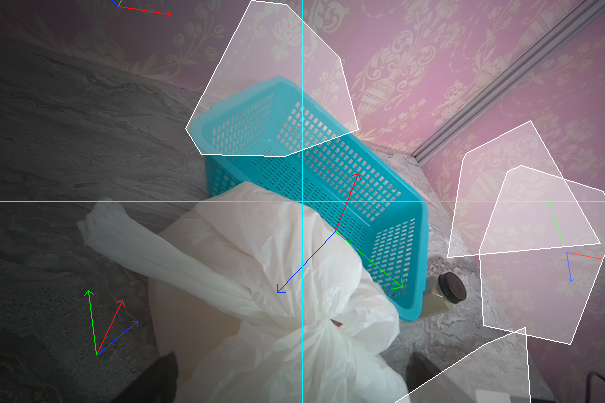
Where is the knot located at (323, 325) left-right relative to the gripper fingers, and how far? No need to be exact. 23mm right
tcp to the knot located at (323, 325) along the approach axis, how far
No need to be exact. about 61mm
